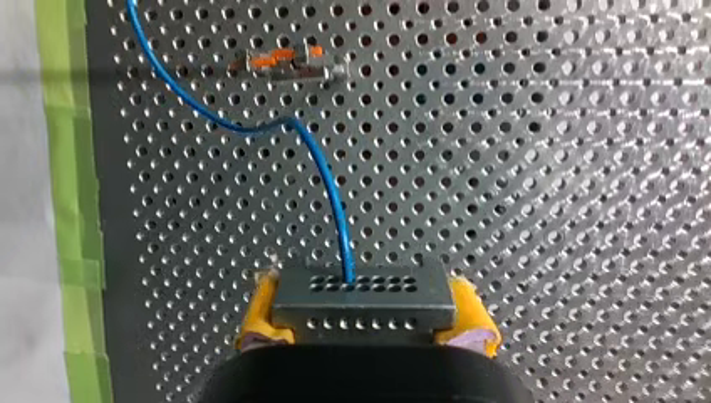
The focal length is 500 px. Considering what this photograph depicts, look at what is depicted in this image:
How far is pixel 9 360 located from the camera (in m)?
0.48

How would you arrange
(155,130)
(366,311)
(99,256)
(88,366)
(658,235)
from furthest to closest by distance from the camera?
(88,366) → (99,256) → (155,130) → (658,235) → (366,311)

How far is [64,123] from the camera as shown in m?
0.41

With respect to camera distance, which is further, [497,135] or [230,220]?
[230,220]

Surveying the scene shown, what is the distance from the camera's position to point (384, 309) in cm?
11.0

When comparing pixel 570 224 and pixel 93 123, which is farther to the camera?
pixel 93 123

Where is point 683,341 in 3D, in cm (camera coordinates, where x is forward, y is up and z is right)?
(38.4, -9.5, 24.7)

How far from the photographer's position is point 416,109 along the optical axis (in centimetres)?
36.7

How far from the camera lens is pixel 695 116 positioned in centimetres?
34.3

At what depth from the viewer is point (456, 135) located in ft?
1.21

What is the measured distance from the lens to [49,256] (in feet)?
1.45

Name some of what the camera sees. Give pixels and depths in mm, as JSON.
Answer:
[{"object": "connector", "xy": [364, 298], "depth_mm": 113}]

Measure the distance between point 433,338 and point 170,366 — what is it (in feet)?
1.31

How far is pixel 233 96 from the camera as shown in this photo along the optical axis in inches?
15.17

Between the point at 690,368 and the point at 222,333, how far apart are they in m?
0.37

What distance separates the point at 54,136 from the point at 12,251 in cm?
11.9

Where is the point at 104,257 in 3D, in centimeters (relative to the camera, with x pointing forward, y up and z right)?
(43.3, -3.6, -21.6)

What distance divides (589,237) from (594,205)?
0.079 feet
